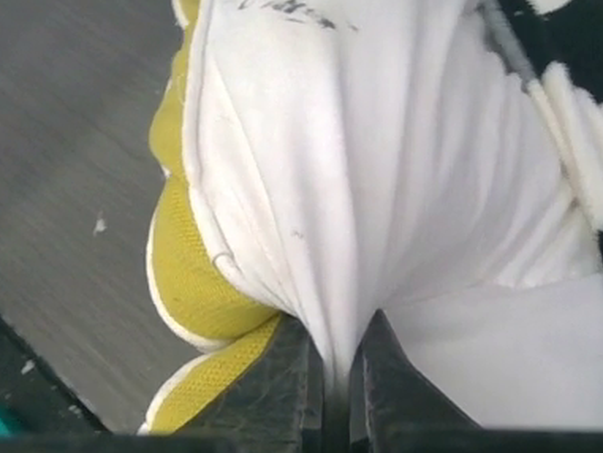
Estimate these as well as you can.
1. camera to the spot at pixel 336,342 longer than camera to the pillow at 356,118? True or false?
false
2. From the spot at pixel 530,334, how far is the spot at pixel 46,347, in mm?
about 435 millimetres
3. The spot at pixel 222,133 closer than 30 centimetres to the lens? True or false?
true
